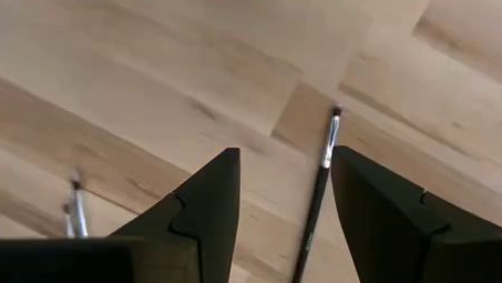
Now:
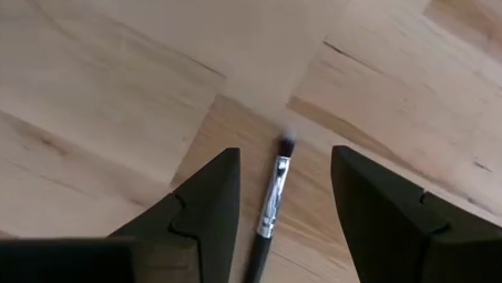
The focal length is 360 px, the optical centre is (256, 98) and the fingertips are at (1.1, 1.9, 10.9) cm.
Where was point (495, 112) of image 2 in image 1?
[462, 91]
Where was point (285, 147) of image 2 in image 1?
[336, 111]
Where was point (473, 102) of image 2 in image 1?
[448, 86]
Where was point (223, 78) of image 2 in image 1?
[302, 73]
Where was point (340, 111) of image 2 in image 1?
[367, 91]
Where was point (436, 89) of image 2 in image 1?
[423, 78]
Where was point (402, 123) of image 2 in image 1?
[405, 99]
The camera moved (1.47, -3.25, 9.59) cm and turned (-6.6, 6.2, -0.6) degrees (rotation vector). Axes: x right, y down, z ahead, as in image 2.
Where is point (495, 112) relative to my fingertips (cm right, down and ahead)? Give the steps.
Match in image 1: (462, 91)
Lens distortion: small
Corrected for the turn = (462, 91) rotated by (6.6, -6.2, 0.6) degrees = (415, 53)
Parallax in x = 415 − 495 = -80 px
Pixels from centre = 415 − 256 = 159 px
Depth = (focal length × move right − pixels from centre × move ahead) ÷ parallax = (360 × 1.47 − 159 × 9.59) ÷ (-80) = (529.2 − 1524.81) ÷ (-80) = -995.61 ÷ (-80) = 12.4 cm
Right of the camera ≈ 8.4 cm
Down from the camera ≈ 0.5 cm
From the fingertips = (right, down, depth) − fingertips = (8.4, 0.5, 12.4) − (1.1, 1.9, 10.9) = (7.3, -1.4, 1.5) cm
Between the fingers? no
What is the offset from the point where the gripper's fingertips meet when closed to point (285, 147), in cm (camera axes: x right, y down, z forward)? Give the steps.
Match in image 1: (336, 111)
Lens distortion: small
Corrected for the turn = (336, 111) rotated by (6.6, -6.2, 0.6) degrees = (296, 70)
Parallax in y = 70 − 147 = -77 px
Pixels from centre = 70 − 98 = -28 px
Depth = (focal length × move down − pixels from centre × move ahead) ÷ parallax = (360 × (-3.25) − (-28) × 9.59) ÷ (-77) = (-1170 − (-268.52)) ÷ (-77) = -901.48 ÷ (-77) = 11.7 cm
Right of the camera = (x − centre x) × depth ÷ focal length = (285 − 256) × 11.7 ÷ 360 = 0.9 cm
Down from the camera = (y − centre y) × depth ÷ focal length = (147 − 98) × 11.7 ÷ 360 = 1.6 cm
From the fingertips = (right, down, depth) − fingertips = (0.9, 1.6, 11.7) − (1.1, 1.9, 10.9) = (-0.2, -0.3, 0.8) cm
Between the fingers? maybe
